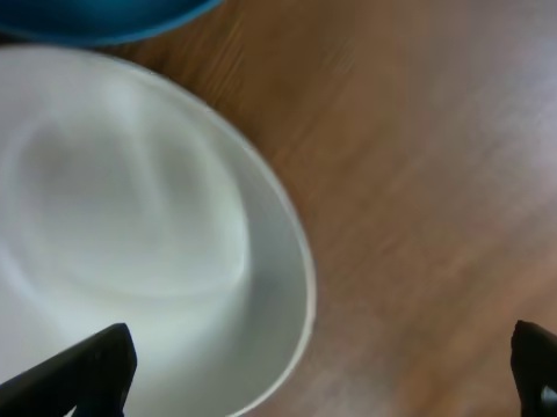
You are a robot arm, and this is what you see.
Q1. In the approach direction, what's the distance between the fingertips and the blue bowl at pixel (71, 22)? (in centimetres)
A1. 8.9cm

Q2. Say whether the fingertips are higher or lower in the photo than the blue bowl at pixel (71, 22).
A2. lower

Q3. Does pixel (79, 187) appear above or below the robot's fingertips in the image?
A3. above

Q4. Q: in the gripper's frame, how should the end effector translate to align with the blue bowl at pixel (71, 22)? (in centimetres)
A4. 9.5cm left / 7.6cm up

